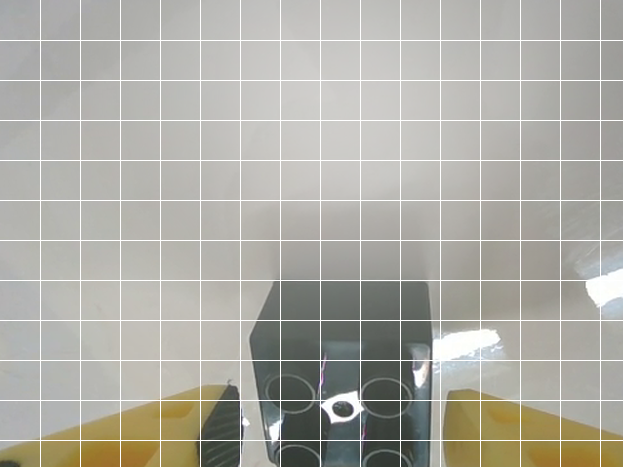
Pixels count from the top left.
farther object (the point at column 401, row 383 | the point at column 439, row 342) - the point at column 439, row 342
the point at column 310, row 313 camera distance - 92 millimetres
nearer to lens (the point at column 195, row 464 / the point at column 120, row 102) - the point at column 195, row 464
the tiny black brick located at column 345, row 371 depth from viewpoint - 86 millimetres
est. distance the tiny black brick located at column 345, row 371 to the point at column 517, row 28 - 62 millimetres
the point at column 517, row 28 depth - 77 millimetres
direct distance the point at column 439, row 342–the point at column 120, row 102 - 78 millimetres
